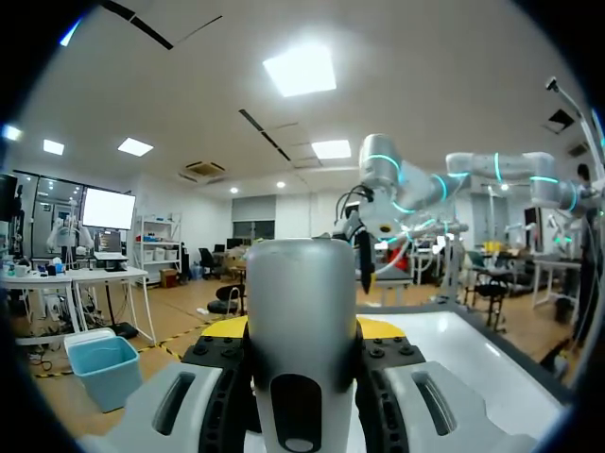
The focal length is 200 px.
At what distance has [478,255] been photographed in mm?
1735

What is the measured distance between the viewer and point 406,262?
4.064m

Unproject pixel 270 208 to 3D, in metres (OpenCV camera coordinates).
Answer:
(-1.029, -0.726, 5.579)

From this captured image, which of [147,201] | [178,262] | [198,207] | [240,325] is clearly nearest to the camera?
[240,325]

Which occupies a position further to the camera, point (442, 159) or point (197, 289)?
point (197, 289)

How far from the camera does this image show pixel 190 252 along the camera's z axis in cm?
466.6

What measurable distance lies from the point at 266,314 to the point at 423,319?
2.226 feet

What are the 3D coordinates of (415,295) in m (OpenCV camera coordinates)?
(1.907, 1.098, 3.048)

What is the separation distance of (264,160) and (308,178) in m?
1.221

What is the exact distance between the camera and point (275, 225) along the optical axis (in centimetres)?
551.5

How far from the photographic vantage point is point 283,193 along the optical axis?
5.506 m

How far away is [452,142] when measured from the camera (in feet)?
7.905

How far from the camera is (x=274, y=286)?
0.247 ft

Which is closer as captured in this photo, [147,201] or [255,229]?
[147,201]

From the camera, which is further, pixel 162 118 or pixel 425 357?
pixel 162 118

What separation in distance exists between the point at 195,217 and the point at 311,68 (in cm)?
476.4

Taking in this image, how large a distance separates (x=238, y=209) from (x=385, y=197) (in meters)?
5.923

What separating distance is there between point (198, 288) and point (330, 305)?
4.494 metres

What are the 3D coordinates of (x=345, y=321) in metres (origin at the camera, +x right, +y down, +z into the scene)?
(0.016, 0.037, 0.078)

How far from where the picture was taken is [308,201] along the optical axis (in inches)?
210.36

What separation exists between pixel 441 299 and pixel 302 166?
340.2 centimetres

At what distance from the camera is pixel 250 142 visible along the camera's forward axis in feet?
9.363

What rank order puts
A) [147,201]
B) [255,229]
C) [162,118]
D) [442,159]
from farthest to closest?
[255,229] > [147,201] > [442,159] > [162,118]
